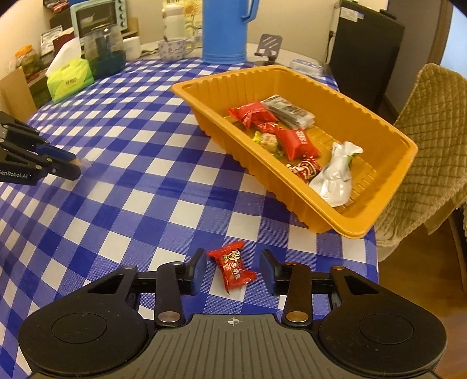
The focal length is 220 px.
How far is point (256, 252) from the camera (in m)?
0.187
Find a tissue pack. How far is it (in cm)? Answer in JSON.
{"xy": [69, 79], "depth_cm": 39.1}
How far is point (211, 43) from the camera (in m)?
0.474
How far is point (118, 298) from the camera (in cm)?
6.2
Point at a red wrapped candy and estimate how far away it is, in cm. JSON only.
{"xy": [233, 265], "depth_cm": 16.1}
